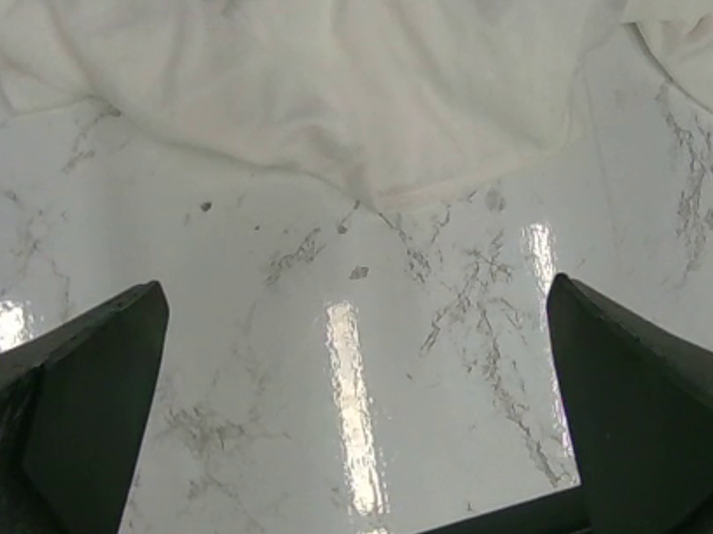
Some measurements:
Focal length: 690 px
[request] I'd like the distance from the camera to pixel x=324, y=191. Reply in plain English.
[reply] Looking through the camera, pixel x=324, y=191 is about 36.1 centimeters away.
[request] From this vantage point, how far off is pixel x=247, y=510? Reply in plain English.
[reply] The estimated depth of pixel x=247, y=510 from the camera is 34.0 centimeters.
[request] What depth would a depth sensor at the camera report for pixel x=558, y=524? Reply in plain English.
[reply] Along the camera's viewing axis, pixel x=558, y=524 is 39.6 centimeters out.
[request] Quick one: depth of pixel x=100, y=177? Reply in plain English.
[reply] In this image, the depth of pixel x=100, y=177 is roughly 32.6 centimeters.
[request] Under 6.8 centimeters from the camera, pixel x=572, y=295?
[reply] Nope
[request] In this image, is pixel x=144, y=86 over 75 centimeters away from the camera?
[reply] Nope
